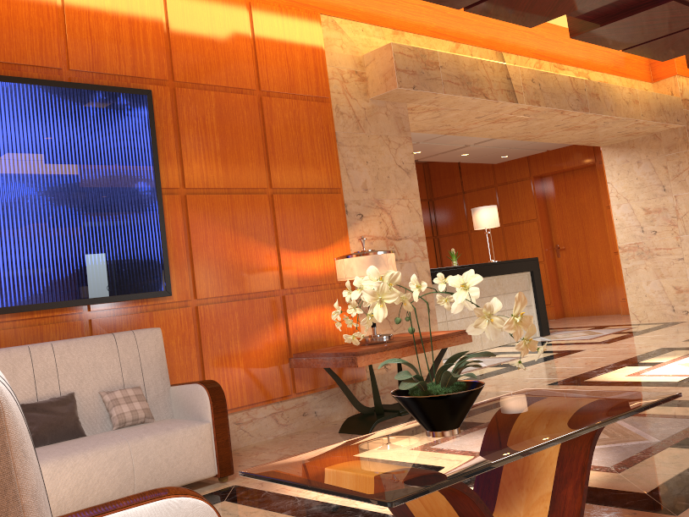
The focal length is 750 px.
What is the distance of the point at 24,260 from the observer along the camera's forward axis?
4.44m

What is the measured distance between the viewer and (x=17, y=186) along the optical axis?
4449mm

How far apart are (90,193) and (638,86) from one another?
8661 mm

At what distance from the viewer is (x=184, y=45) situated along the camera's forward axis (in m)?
5.46

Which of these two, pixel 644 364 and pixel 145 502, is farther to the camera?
pixel 644 364

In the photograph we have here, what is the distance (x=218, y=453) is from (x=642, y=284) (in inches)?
347

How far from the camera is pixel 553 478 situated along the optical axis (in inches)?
110

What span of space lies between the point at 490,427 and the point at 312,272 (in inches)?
137

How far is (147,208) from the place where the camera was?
5.05 metres

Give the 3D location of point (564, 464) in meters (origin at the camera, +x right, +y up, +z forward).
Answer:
(0.79, -0.74, 2.80)

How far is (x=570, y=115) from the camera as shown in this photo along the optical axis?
29.3ft

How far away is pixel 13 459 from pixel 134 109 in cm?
414

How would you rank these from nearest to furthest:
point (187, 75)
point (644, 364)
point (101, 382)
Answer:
point (101, 382) < point (187, 75) < point (644, 364)

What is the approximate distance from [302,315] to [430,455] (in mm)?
3603

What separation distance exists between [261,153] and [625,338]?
19.4 ft

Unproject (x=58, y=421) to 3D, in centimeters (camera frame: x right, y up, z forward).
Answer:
(-156, -89, 410)

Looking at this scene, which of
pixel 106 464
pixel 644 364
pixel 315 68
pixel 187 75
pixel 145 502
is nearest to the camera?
pixel 145 502

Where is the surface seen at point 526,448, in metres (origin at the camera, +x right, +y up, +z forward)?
(0.55, -0.57, 2.35)

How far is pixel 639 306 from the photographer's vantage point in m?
11.6

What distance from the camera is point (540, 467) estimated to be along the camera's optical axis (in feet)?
9.39

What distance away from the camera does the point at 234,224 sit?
5.59 metres

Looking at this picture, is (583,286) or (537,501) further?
(583,286)

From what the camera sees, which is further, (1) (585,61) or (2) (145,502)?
(1) (585,61)
